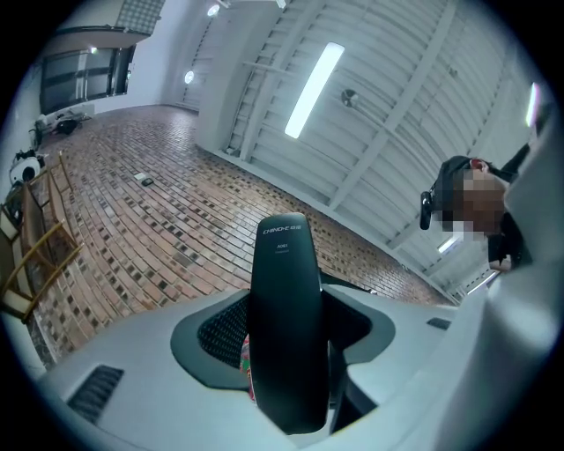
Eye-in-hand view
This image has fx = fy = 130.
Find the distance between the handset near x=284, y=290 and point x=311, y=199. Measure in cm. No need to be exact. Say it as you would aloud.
one hundred eighty-five centimetres
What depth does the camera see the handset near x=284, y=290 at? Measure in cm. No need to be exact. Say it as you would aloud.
ten centimetres
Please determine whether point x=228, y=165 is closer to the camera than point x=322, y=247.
no
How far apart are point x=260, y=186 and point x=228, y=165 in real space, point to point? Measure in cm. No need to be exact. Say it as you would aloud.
fifty-four centimetres
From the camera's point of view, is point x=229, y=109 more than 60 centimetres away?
yes
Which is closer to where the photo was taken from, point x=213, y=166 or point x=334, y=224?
point x=213, y=166
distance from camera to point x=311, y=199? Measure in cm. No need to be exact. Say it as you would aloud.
one hundred eighty-five centimetres
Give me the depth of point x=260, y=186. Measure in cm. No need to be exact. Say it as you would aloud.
one hundred fifty-two centimetres
